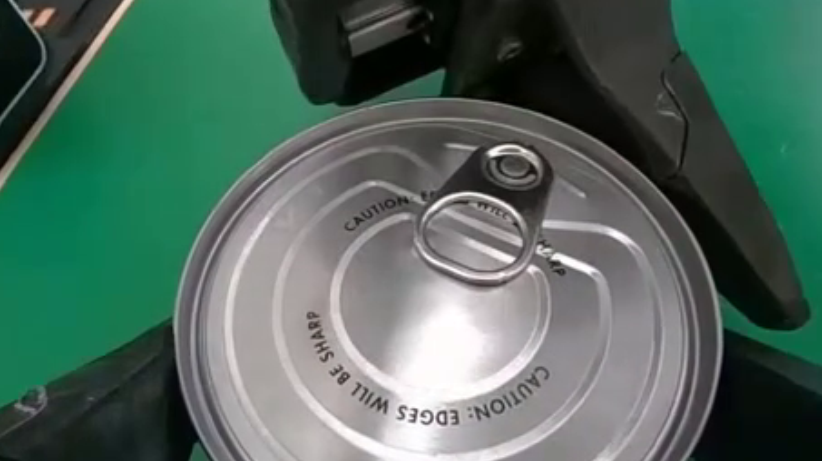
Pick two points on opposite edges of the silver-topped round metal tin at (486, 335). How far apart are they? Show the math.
Physical size ≈ 8.5 cm
Edge pixels: (176, 335), (723, 335)
Apparent size = 723 − 176 = 547 px
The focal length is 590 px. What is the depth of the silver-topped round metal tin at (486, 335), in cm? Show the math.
Depth = focal length × physical size / apparent size = 590 × 8.5 / 547 = 9.2 cm
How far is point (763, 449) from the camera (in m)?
0.081
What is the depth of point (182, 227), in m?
0.150
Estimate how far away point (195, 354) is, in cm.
9.6
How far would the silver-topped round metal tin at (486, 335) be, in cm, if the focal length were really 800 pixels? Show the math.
Depth = focal length × physical size / apparent size = 800 × 8.5 / 547 = 12.4 cm
